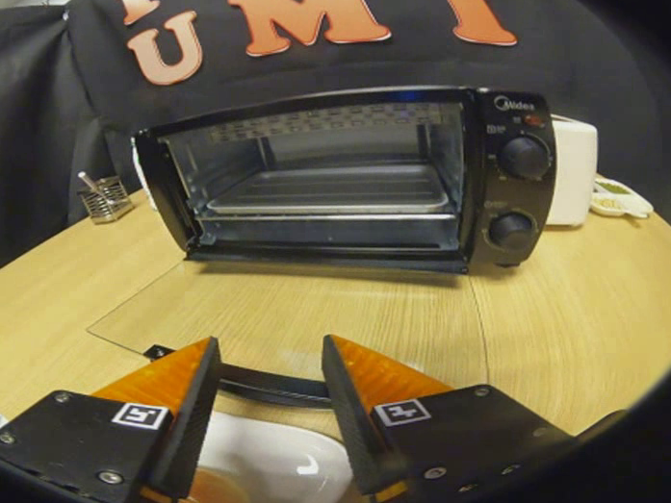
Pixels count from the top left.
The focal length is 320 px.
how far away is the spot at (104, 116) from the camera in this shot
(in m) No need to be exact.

0.90 m

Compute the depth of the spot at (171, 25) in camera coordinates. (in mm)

620 mm

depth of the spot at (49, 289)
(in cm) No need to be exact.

34 cm

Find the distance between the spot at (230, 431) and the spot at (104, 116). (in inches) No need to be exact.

53 in

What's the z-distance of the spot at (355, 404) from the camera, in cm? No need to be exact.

10 cm

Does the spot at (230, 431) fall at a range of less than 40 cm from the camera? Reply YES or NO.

YES

